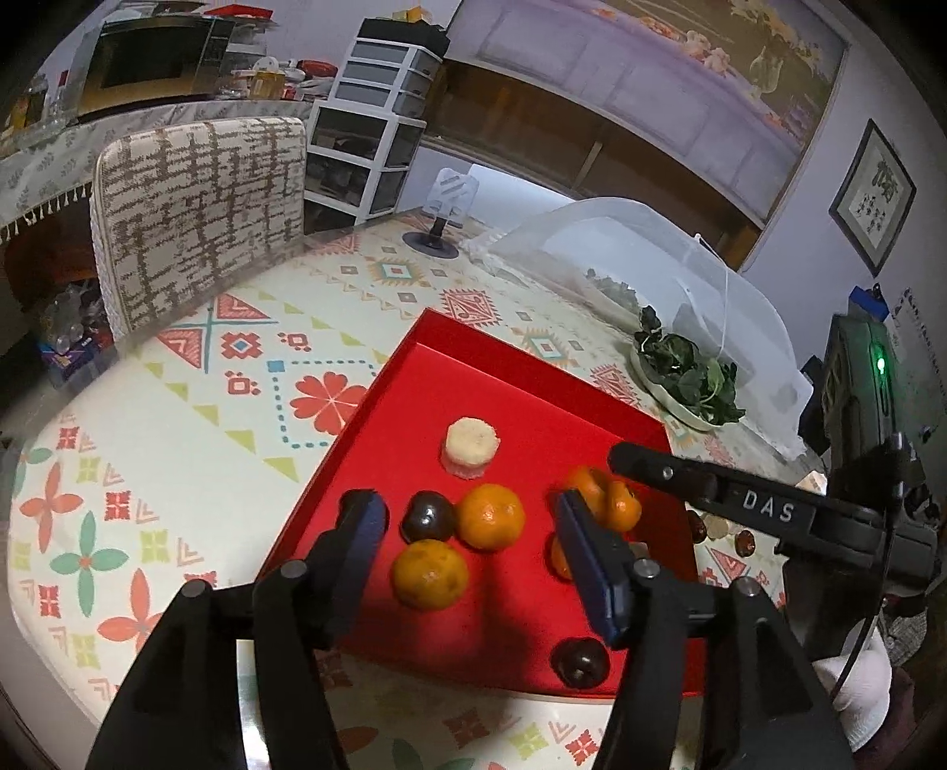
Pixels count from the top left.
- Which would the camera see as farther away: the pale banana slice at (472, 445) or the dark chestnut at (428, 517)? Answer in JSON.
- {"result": "pale banana slice"}
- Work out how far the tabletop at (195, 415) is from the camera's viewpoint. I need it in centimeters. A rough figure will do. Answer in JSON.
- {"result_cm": 17}
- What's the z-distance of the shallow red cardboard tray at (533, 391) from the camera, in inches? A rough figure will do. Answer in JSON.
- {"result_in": 12}
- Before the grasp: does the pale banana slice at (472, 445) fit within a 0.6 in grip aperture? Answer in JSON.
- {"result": false}
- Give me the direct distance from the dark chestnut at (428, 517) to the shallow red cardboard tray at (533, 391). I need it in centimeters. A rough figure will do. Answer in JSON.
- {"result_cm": 17}
